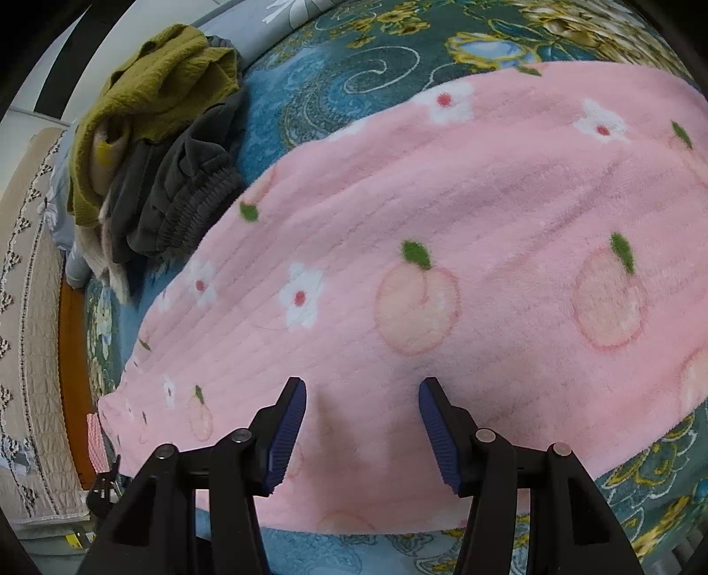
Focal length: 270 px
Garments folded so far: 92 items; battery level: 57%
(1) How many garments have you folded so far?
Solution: I have folded 92 garments so far.
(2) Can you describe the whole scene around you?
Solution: My two dark gripper fingers are above a soft pink fabric printed with peaches and white flowers, which lies on a blue-green floral bedspread. A pile of clothes, including mustard-yellow and dark grey pieces, sits at the upper left. Beyond it, along the left edge, is a cream-coloured quilted cloth with a decorated border.
(3) What is the Euclidean distance between the dark grey garment near (x=186, y=199) and the teal bedspread near (x=319, y=89)? Tell me briefly.
Solution: Best guess: 6.7 in.
(4) For pixel (x=302, y=502) and the dark grey garment near (x=186, y=199), which is farther from the camera? Answer in a sentence.
Solution: It would be the dark grey garment near (x=186, y=199).
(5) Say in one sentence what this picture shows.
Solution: A pink, fuzzy piece of fabric with peaches and white flowers on it lies on a patterned bedspread, with my two black gripper fingers in front of it.
(6) How far does the camera sit from pixel (x=150, y=469)? Tell me briefly.
Solution: 2.0 in from the camera.
(7) Can you tell me which is farther away, the teal bedspread near (x=319, y=89) or pixel (x=242, y=469)? Answer in a sentence.
Solution: The teal bedspread near (x=319, y=89) is more distant.
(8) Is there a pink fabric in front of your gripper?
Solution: Yes, a pink fabric is spread out in front of my gripper.
